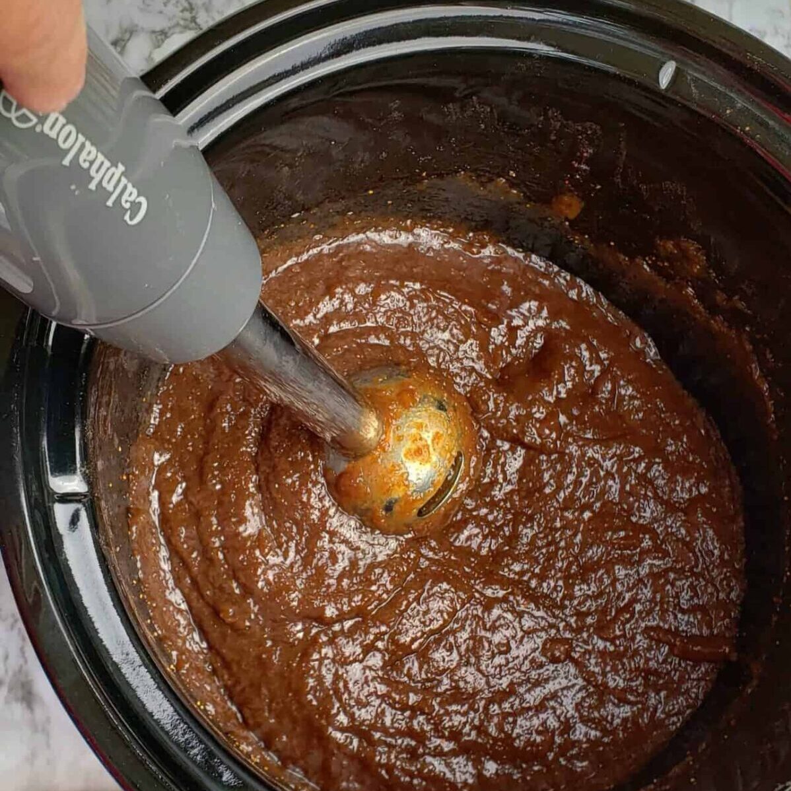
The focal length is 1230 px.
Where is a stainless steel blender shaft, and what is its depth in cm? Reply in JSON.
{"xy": [302, 383], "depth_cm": 58.7}
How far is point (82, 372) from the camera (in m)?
0.62
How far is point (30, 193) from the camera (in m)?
0.40
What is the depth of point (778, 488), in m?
0.77
